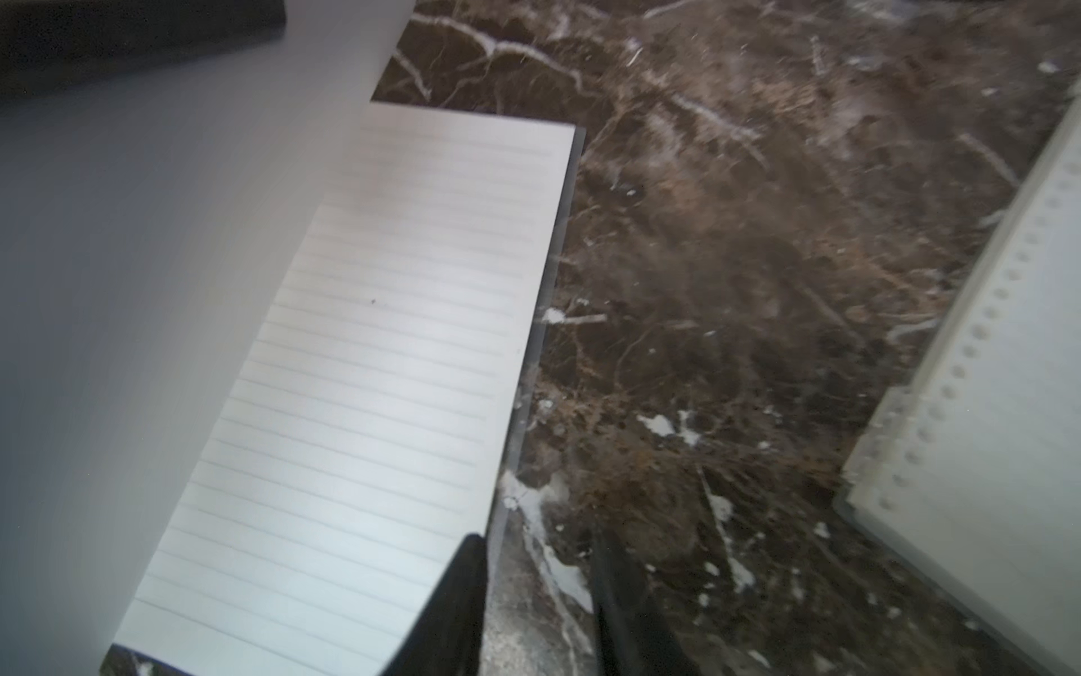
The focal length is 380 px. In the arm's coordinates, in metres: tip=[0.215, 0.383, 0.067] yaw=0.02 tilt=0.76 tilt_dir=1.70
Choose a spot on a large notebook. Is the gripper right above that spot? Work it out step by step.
Large notebook: pixel (963, 470)
Spot straight below the gripper: (555, 516)
Error right in the picture ≈ 0.155 m
Error up in the picture ≈ 0.017 m
Picture right, in the arm's axes = (cos(yaw), sin(yaw)) = (cos(0.02), sin(0.02)) = (1.000, 0.020)
Picture up, in the arm's axes = (-sin(yaw), cos(yaw)) = (-0.020, 1.000)
Move = error right × picture right + error up × picture up = 0.155 × (1.000, 0.020) + 0.017 × (-0.020, 1.000) = (0.155, 0.020) m
Target = tip + move = (0.215, 0.383) + (0.155, 0.020) = (0.370, 0.403) m
Distance to move = √(0.155² + 0.020²) = 0.156 m
Lined up (within 0.02 m)? 0.156 ≥ 0.02, so no
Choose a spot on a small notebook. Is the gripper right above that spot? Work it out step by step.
Small notebook: pixel (339, 489)
Spot straight below the gripper: (555, 516)
Error right in the picture ≈ -0.093 m
Error up in the picture ≈ 0.008 m
Picture right, in the arm's axes = (cos(yaw), sin(yaw)) = (cos(0.02), sin(0.02)) = (1.000, 0.020)
Picture up, in the arm's axes = (-sin(yaw), cos(yaw)) = (-0.020, 1.000)
Move = error right × picture right + error up × picture up = -0.093 × (1.000, 0.020) + 0.008 × (-0.020, 1.000) = (-0.093, 0.006) m
Target = tip + move = (0.215, 0.383) + (-0.093, 0.006) = (0.122, 0.389) m
Distance to move = √((-0.093)² + 0.006²) = 0.093 m
Lined up (within 0.02 m)? 0.093 ≥ 0.02, so no
